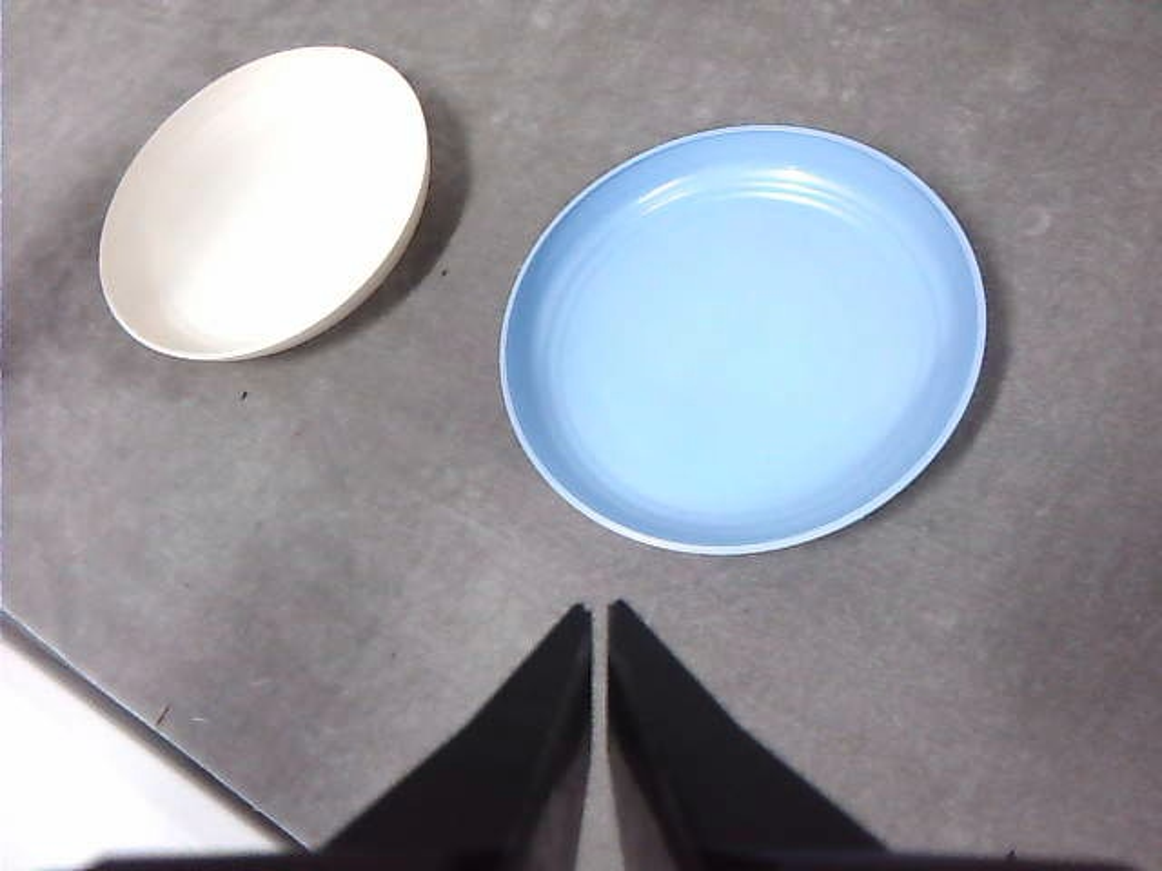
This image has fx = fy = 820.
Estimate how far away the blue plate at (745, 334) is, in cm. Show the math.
Real size ≈ 19.7 cm
Edge pixels: (502, 340), (983, 340)
Size in the image = 983 − 502 = 481 px
Depth = focal length × real size ÷ size in the image = 820 × 19.7 ÷ 481 = 33.6 cm
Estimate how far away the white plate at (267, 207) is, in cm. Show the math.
Real size ≈ 19.4 cm
Edge pixels: (137, 337), (400, 74)
Size in the image = √((400 − 137)² + (337 − 74)²) = 372 px
Depth = focal length × real size ÷ size in the image = 820 × 19.4 ÷ 372 = 42.8 cm
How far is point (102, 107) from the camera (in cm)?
55.4
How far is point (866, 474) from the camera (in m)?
0.318
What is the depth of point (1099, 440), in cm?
31.3
